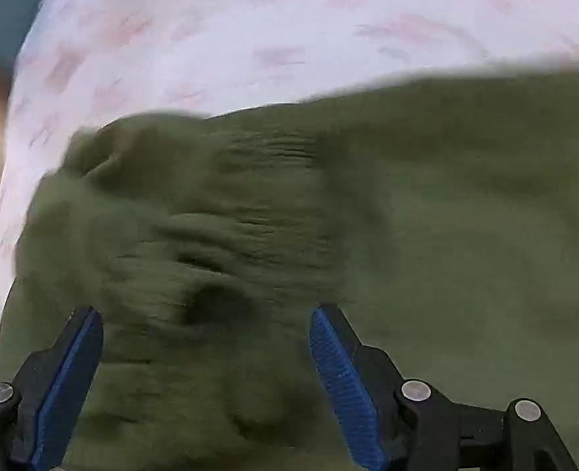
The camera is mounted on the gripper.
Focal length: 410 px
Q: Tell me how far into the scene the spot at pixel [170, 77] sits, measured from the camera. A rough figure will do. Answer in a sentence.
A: Its depth is about 33 cm.
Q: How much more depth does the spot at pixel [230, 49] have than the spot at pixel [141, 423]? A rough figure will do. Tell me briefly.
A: 12 cm.
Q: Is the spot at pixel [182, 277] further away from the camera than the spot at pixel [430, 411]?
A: Yes
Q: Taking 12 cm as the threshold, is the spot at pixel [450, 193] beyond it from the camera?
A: Yes
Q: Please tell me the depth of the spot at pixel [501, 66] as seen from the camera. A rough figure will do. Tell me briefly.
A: 22 cm or so.
